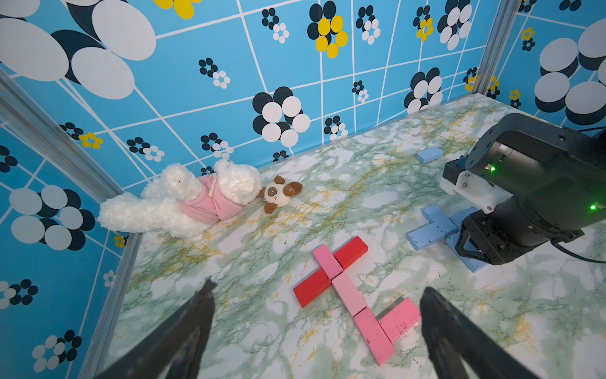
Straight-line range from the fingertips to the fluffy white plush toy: 399 millimeters.
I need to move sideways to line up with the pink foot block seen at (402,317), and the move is 133 millimeters right.
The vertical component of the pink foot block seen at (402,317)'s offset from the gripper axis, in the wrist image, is 228 millimeters down.
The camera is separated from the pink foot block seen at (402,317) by 316 millimeters.
